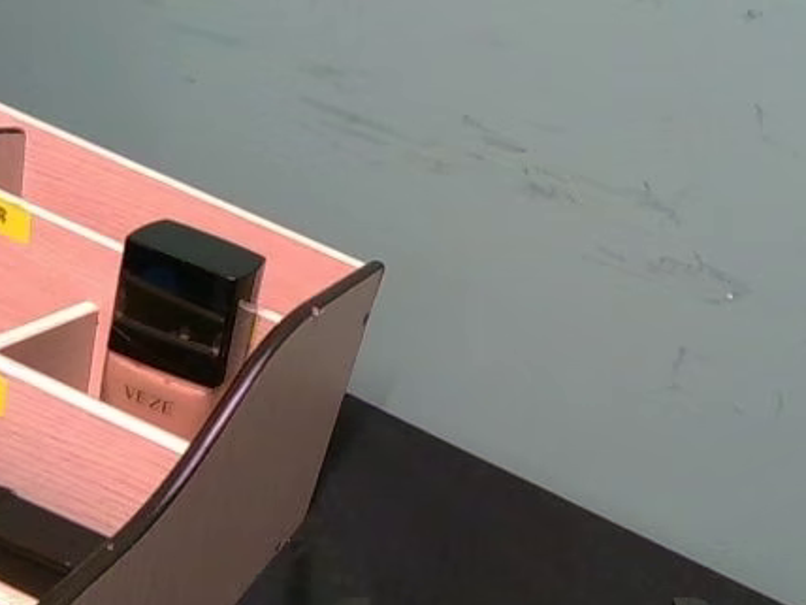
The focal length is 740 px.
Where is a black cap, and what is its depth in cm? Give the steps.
Position in the image: (179, 321)
Endpoints: (162, 369), (206, 235)
Size in the image = sqrt((206 - 162)^2 + (369 - 235)^2) = 141 px
Physical size ≈ 4.5 cm
Distance = focal length * physical size / size in the image = 740 * 4.5 / 141 = 23.6 cm
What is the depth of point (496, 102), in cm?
40.9
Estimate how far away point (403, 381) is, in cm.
48.6
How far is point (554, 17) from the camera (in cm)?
38.6
